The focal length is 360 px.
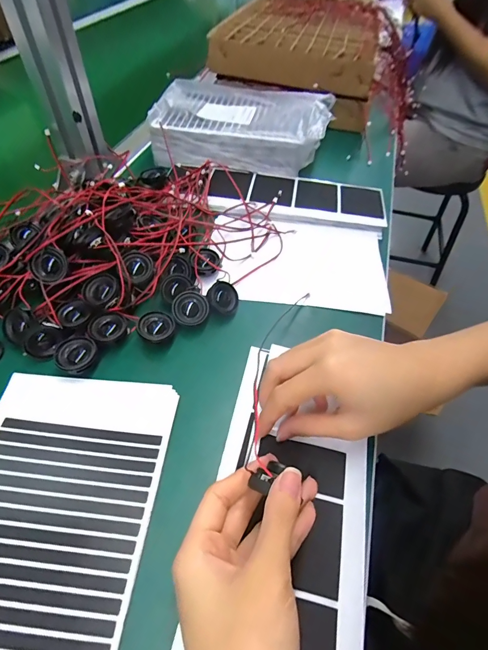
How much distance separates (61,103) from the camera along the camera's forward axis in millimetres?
361

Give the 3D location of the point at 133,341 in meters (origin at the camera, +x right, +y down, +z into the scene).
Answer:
(-0.092, 0.014, 0.296)

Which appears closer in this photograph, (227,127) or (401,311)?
(227,127)

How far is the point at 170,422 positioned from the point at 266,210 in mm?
267

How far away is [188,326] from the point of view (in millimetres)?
306

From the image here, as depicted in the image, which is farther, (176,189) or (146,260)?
(176,189)

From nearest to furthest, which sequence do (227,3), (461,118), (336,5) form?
(336,5) < (461,118) < (227,3)

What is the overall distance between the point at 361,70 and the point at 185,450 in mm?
544

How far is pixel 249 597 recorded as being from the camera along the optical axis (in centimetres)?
14.3

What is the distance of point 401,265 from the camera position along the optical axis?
4.215 feet

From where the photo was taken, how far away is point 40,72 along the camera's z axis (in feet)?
1.127

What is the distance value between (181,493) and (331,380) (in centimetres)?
12.1

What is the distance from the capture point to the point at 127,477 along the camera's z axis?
22.9cm

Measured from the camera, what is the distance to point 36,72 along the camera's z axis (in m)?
0.345

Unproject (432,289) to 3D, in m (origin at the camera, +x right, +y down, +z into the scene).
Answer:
(0.485, -0.090, 0.912)

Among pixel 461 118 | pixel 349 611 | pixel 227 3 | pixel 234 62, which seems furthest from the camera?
pixel 227 3

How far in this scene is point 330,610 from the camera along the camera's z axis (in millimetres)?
195

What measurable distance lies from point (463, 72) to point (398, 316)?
62.2 cm

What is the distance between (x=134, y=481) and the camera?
0.227 meters

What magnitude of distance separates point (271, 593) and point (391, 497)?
29.5 centimetres

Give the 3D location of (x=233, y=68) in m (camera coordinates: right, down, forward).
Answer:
(-0.016, -0.394, 0.545)

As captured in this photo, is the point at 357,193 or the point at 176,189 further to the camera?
the point at 357,193

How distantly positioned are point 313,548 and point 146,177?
1.246 feet
